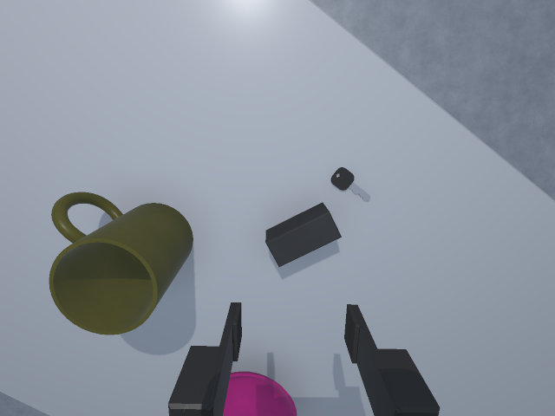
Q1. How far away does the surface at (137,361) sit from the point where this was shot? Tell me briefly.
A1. Along the camera's viewing axis, the surface at (137,361) is 36.1 centimetres out.

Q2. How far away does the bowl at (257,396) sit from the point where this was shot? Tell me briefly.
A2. Along the camera's viewing axis, the bowl at (257,396) is 37.1 centimetres out.

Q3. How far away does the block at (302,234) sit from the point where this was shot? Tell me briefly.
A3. Along the camera's viewing axis, the block at (302,234) is 28.7 centimetres out.

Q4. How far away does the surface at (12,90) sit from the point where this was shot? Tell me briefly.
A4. Along the camera's viewing axis, the surface at (12,90) is 28.9 centimetres out.

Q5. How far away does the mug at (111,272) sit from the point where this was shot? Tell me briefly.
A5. Along the camera's viewing axis, the mug at (111,272) is 29.0 centimetres out.

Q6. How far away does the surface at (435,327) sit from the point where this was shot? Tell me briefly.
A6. Along the camera's viewing axis, the surface at (435,327) is 35.9 centimetres out.

